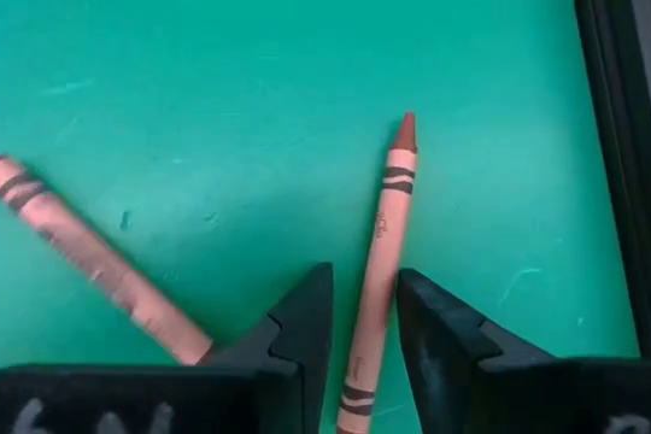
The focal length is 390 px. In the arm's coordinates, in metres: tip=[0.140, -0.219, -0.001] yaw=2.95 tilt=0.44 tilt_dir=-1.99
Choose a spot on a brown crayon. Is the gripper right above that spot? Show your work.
Brown crayon: at (377, 268)
Going straight down, the gripper lands at: (357, 285)
Offset right in the picture ≈ 0.003 m
Offset up in the picture ≈ 0.006 m
Picture right, in the arm's axes = (cos(yaw), sin(yaw)) = (cos(2.95), sin(2.95)) = (-0.982, 0.190)
Picture up, in the arm's axes = (-sin(yaw), cos(yaw)) = (-0.190, -0.982)
Move = offset right · picture right + offset up · picture up = 0.003 · (-0.982, 0.190) + 0.006 · (-0.190, -0.982) = (-0.004, -0.005) m
Target = tip + move = (0.140, -0.219) + (-0.004, -0.005) = (0.136, -0.224) m
Length of the move = √((-0.004)² + (-0.005)²) = 0.006 m
Lined up (within 0.02 m)? 0.006 < 0.02, so yes
